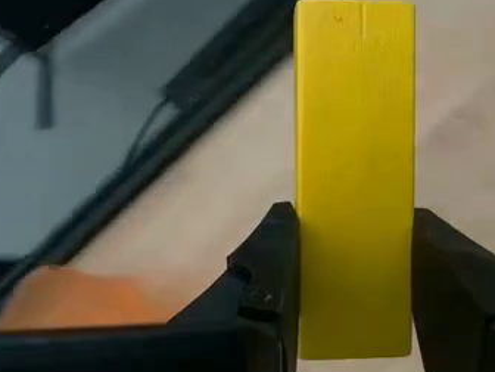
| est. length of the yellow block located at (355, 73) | 70 millimeters |
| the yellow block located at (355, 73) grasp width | 23 millimeters |
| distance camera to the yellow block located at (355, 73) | 93 millimeters |
